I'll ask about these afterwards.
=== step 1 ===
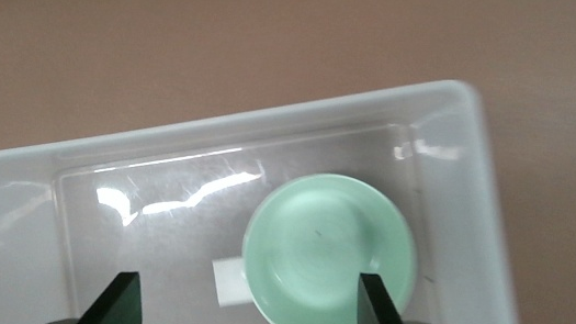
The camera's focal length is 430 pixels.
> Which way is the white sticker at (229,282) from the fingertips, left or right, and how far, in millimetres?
27 mm left, more or less.
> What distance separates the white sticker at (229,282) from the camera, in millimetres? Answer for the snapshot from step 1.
Its depth is about 345 mm.
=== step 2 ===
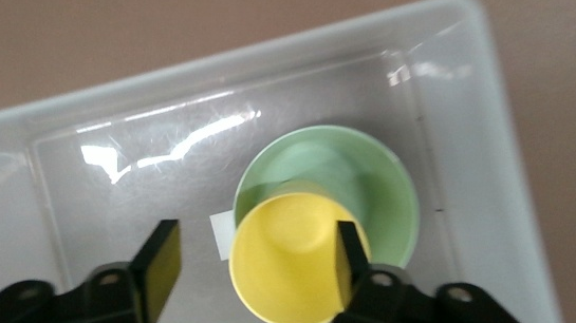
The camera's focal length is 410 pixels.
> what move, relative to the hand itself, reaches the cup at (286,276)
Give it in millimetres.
That's 12 mm right, 61 mm down and 98 mm forward.
